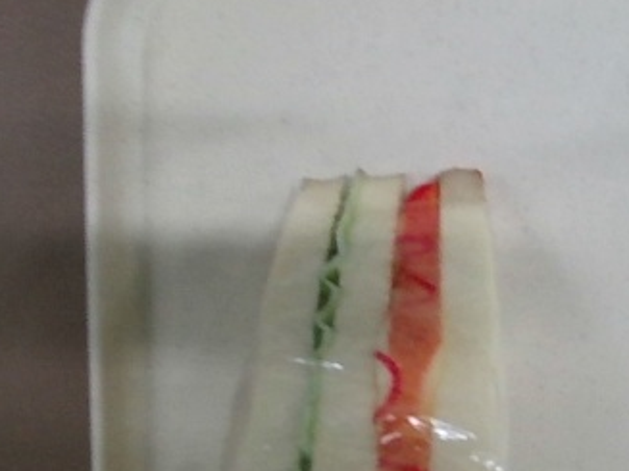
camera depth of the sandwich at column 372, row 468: 13 cm
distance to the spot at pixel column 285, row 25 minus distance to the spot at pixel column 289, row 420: 6 cm
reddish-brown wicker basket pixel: not visible
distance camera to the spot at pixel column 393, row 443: 13 cm
